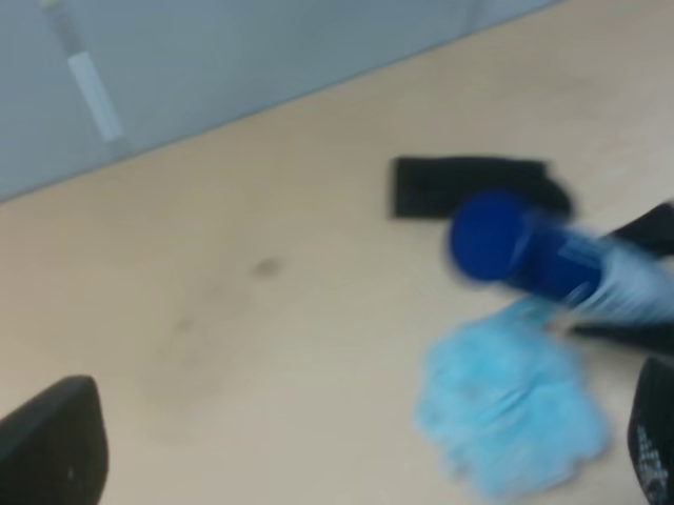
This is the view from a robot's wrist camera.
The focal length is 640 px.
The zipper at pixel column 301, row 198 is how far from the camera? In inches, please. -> Can't see any zipper
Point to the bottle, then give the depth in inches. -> column 548, row 258, 15.3 inches
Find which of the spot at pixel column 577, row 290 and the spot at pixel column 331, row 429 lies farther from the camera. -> spot at pixel column 331, row 429
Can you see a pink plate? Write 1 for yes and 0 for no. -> 0
